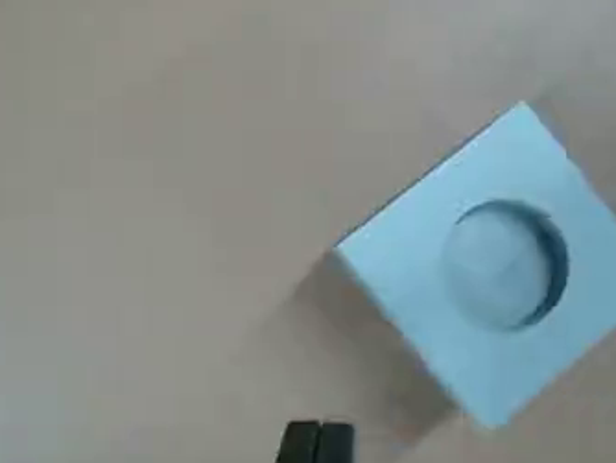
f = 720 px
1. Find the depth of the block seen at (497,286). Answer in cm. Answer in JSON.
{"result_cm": 28.0}
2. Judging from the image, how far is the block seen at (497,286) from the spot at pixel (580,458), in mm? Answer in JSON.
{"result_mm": 130}
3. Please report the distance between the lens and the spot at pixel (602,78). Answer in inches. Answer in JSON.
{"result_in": 13.8}
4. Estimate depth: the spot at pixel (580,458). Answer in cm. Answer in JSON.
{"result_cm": 34.9}
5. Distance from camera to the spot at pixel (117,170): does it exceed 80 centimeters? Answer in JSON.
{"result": false}
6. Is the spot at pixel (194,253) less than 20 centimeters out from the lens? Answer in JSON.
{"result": false}
